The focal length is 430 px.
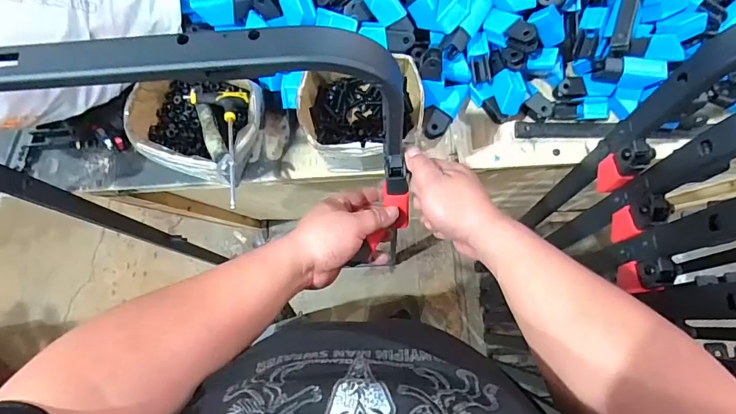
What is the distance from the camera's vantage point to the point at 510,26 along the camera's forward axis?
542 mm

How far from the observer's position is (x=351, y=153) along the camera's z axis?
537 mm

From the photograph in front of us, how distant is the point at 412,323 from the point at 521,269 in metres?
0.970

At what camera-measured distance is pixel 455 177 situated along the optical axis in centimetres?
42.3

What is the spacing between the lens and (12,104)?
468mm

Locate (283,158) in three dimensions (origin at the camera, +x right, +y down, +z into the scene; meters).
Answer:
(-0.123, -0.070, 0.618)

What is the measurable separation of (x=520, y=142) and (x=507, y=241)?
28.1 centimetres

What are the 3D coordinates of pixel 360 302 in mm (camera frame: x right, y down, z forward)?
(-23, 292, 1307)

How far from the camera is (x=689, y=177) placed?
1.353 feet

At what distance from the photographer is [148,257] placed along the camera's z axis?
1374 millimetres

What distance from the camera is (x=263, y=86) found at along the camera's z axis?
59.7cm

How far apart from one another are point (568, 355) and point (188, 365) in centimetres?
28.1

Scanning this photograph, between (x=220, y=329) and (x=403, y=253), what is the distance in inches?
40.58

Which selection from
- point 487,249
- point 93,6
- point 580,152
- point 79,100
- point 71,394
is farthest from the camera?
point 580,152

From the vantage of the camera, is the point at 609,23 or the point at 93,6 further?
the point at 609,23

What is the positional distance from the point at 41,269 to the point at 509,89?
4.980 feet

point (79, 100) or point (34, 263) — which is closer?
point (79, 100)

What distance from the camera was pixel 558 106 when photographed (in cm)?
61.5

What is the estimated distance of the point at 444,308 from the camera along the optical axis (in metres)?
1.303

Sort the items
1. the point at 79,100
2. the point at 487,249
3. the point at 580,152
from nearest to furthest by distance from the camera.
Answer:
1. the point at 487,249
2. the point at 79,100
3. the point at 580,152

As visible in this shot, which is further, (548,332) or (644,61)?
(644,61)

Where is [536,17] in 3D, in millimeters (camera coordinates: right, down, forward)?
(216, -242, 547)

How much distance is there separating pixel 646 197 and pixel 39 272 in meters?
1.649
